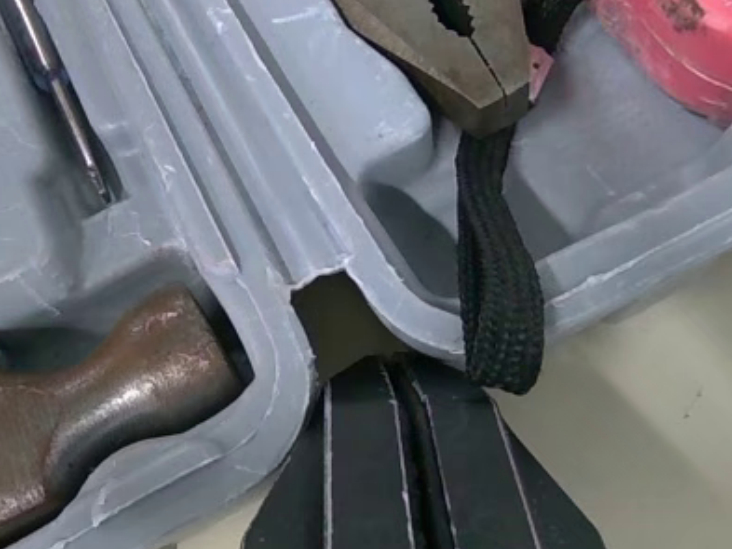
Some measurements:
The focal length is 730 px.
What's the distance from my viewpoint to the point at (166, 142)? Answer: About 98 mm from the camera.
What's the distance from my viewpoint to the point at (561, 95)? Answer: About 112 mm from the camera.
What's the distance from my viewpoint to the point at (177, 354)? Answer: About 86 mm from the camera.
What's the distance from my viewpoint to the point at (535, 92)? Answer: About 108 mm from the camera.
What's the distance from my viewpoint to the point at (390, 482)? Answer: About 68 mm from the camera.
